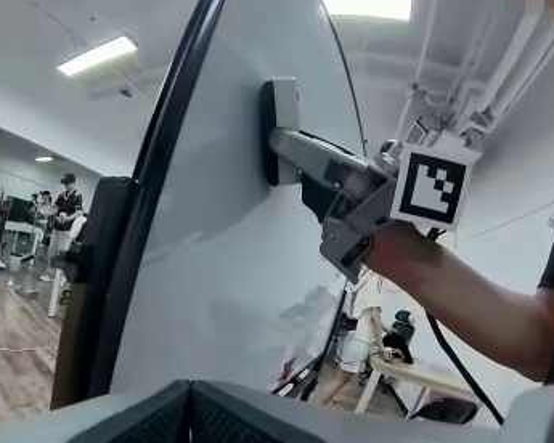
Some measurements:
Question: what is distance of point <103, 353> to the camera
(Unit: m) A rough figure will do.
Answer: 0.12 metres

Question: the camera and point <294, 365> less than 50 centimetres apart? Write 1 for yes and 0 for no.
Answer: 0

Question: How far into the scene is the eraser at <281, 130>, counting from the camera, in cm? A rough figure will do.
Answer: 24 centimetres

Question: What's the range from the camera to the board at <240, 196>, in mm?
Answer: 270 millimetres

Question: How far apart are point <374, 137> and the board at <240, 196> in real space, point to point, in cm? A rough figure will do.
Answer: 425 centimetres

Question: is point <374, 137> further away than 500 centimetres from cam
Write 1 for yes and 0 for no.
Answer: 0

